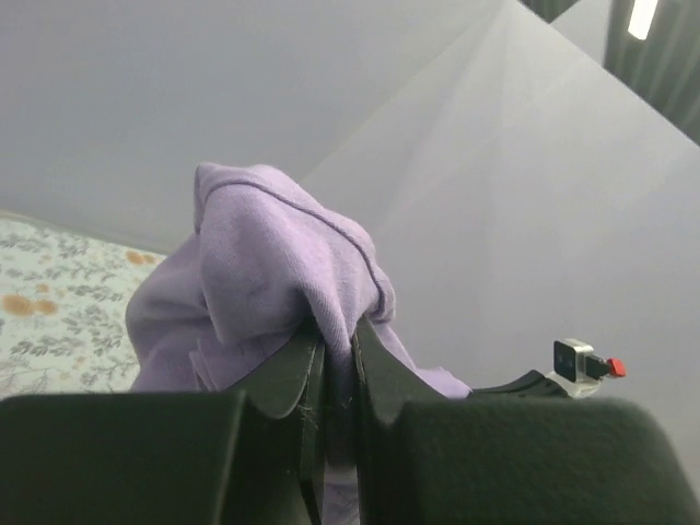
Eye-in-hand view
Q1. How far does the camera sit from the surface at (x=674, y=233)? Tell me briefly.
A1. The surface at (x=674, y=233) sits 28.5 in from the camera.

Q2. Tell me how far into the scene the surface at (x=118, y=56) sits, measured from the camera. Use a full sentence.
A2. Judging by eye, the surface at (x=118, y=56) is 24.7 in from the camera.

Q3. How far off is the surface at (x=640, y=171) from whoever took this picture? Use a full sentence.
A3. Along the camera's viewing axis, the surface at (x=640, y=171) is 29.8 in out.

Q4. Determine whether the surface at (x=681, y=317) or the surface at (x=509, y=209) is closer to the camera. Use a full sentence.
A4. Weighing the surface at (x=681, y=317) against the surface at (x=509, y=209) for camera distance, the nearer is the surface at (x=681, y=317).

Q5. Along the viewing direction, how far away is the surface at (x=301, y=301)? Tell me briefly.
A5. The surface at (x=301, y=301) sits 4.7 in from the camera.

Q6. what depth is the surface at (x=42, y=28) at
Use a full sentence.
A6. The surface at (x=42, y=28) appears at a camera distance of 21.8 in.

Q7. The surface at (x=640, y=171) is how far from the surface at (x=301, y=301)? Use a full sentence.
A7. The direct distance between the surface at (x=301, y=301) and the surface at (x=640, y=171) works out to 33.8 in.

